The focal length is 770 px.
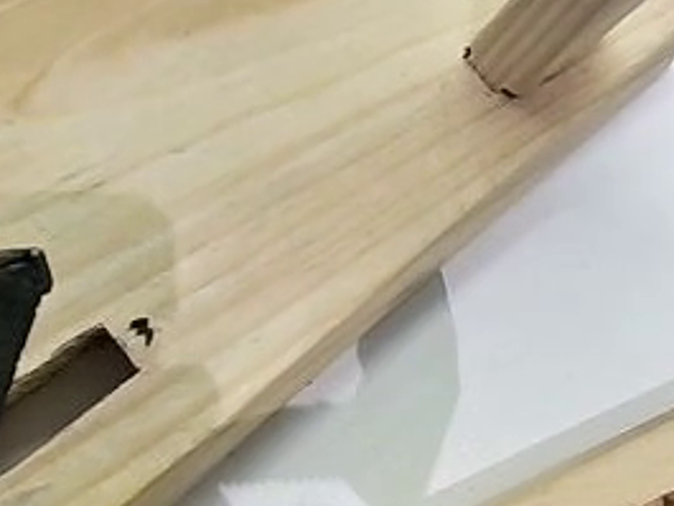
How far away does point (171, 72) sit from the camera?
18.1 centimetres

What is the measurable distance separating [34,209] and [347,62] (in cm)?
7.8

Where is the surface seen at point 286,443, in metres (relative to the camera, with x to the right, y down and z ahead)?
(-0.011, 0.043, 0.179)

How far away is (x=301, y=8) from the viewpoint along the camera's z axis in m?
0.19

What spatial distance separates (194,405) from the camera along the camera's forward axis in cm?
15.6

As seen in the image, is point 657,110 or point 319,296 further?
point 657,110

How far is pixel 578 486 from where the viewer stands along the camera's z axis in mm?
157

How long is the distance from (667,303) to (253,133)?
11.6 cm

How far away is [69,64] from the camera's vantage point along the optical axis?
0.592ft

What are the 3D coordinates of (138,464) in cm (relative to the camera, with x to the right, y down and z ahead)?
(-3.7, 4.0, 15.1)

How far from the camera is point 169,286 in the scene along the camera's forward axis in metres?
0.16

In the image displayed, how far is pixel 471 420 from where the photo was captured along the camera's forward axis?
0.18 m

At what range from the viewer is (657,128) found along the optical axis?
0.711 feet

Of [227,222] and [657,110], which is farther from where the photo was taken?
[657,110]

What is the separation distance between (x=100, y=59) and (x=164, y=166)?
0.03 metres

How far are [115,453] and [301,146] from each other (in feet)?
0.25

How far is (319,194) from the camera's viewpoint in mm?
173

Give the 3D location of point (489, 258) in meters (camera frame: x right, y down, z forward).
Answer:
(0.040, 0.001, 0.199)

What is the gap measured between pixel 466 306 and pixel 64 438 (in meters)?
0.10

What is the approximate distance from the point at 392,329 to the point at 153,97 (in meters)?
0.08
